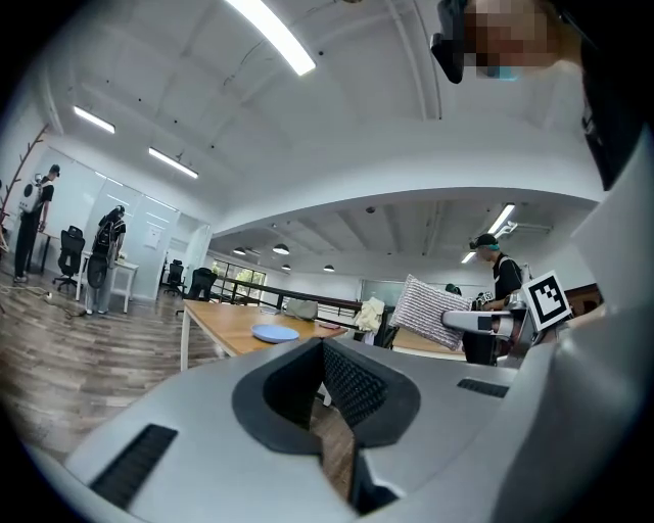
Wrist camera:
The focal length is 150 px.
> Estimate depth: the point at 280,172. Use meters. Reply in plain English.
That's 2.77 m.
> What's the distance from my viewpoint to the point at 375,202 in meters? Reply in plain English.
1.65 m, roughly.
> Is the point at 357,333 nearer to the point the photo was taken from than the point at 188,235?
yes
> The point at 356,214 and the point at 321,255: which one is nearer to the camera? Reply in plain English.
Closer: the point at 356,214
